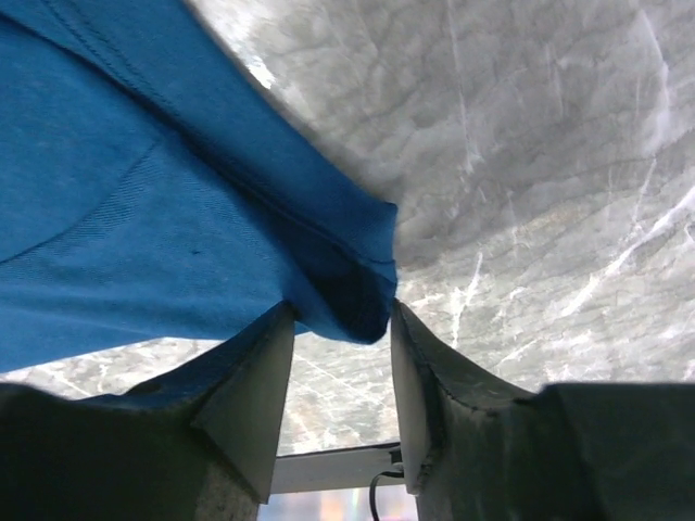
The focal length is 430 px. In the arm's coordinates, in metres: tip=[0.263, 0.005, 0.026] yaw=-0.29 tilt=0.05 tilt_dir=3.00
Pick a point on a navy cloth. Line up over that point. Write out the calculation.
Navy cloth: at (167, 208)
Where the gripper would land: (341, 311)
Offset right in the picture ≈ -0.050 m
Offset up in the picture ≈ 0.041 m
Picture right, in the arm's axes = (cos(yaw), sin(yaw)) = (cos(-0.29), sin(-0.29)) = (0.958, -0.286)
Picture up, in the arm's axes = (-sin(yaw), cos(yaw)) = (0.286, 0.958)
Move = offset right * picture right + offset up * picture up = -0.050 * (0.958, -0.286) + 0.041 * (0.286, 0.958) = (-0.036, 0.054) m
Goal = tip + move = (0.263, 0.005) + (-0.036, 0.054) = (0.227, 0.059) m
Distance to move = sqrt((-0.036)^2 + 0.054^2) = 0.065 m
Lined up before moving (within 0.02 m)? 0.065 >= 0.02, so no
